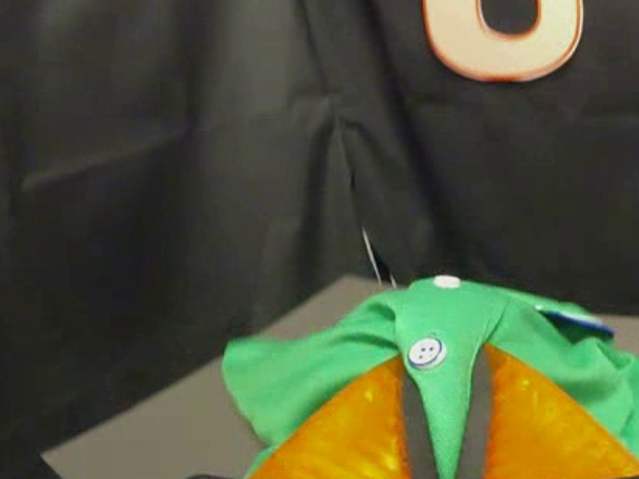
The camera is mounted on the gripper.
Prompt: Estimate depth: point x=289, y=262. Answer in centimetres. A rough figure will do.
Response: 113 cm

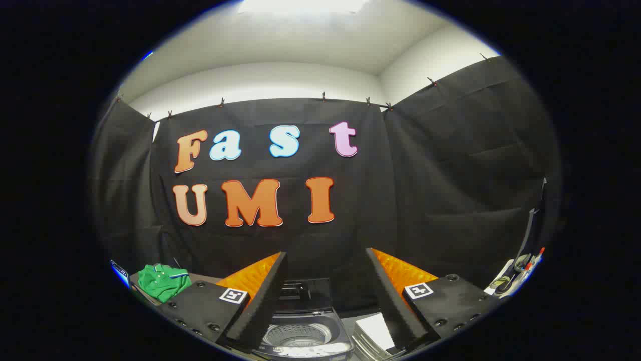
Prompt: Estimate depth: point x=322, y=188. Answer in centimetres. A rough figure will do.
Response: 108 cm

